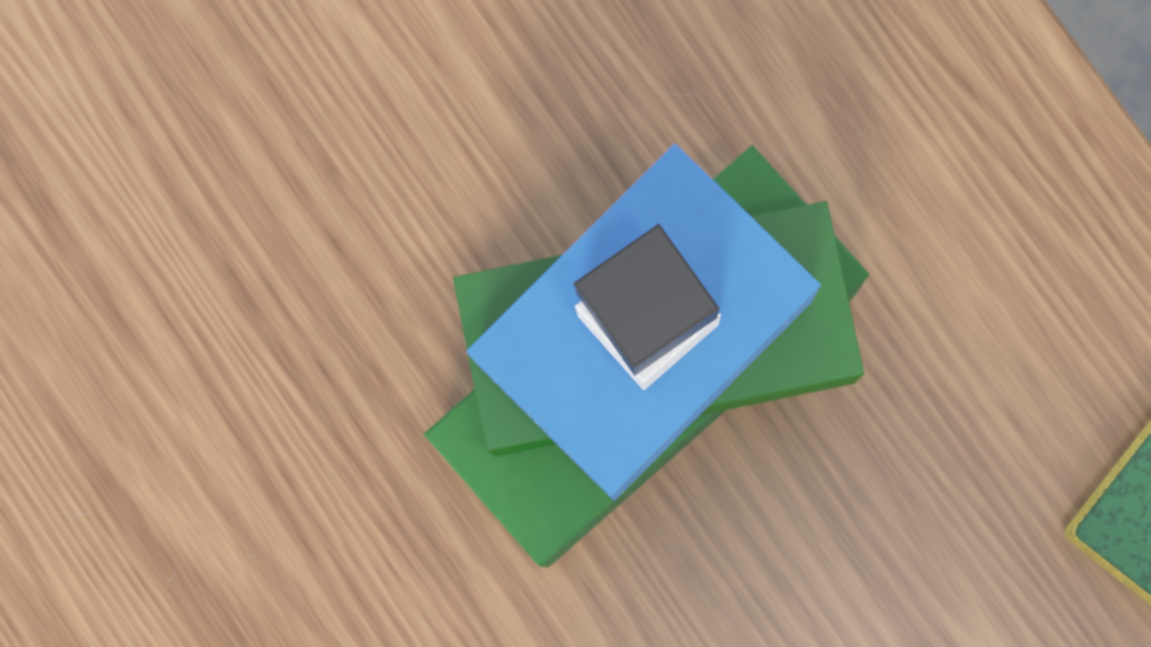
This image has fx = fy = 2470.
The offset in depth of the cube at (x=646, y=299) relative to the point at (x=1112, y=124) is -9 inches.
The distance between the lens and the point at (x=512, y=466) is 33 inches.
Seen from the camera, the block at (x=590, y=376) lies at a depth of 29 inches.
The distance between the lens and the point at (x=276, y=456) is 36 inches.
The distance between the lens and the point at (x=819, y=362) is 31 inches.
